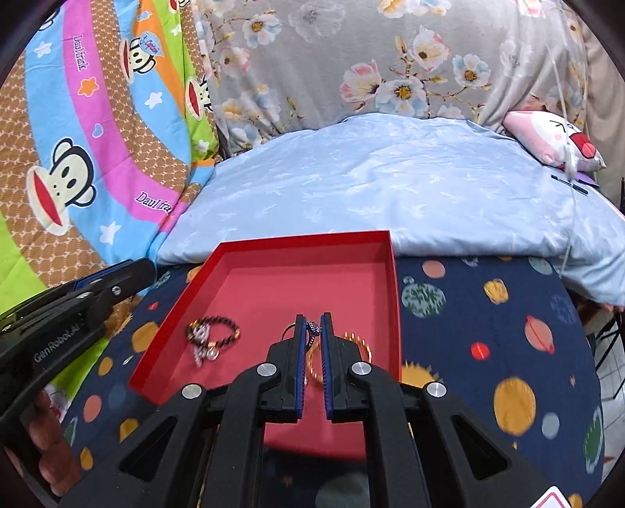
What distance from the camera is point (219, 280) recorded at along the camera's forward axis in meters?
0.333

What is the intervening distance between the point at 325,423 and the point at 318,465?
3.9 cm

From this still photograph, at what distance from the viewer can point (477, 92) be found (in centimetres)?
62.3

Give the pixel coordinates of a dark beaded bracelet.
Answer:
(213, 334)

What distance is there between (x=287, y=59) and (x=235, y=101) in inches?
12.08

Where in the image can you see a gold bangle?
[363,344]

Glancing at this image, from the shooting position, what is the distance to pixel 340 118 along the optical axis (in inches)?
35.65

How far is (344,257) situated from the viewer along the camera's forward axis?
0.314 meters

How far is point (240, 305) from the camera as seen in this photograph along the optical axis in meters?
0.299

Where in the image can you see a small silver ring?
[313,327]

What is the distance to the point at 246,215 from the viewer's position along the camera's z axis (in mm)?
425

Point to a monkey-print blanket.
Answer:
[78, 156]

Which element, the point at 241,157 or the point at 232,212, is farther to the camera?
the point at 241,157

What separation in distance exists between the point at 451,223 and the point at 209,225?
1.350 ft

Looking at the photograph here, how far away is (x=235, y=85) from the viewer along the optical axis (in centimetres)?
81.1

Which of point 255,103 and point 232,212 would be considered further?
point 255,103

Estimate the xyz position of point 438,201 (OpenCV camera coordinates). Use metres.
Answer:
(0.206, -0.102, 0.354)

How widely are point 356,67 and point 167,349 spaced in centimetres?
104.1

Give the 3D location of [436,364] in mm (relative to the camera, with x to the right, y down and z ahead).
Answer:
(111, 92, 185)

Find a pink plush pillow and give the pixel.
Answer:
[555,141]

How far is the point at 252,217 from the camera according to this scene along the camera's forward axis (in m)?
0.415

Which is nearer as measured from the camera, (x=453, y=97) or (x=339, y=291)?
(x=339, y=291)
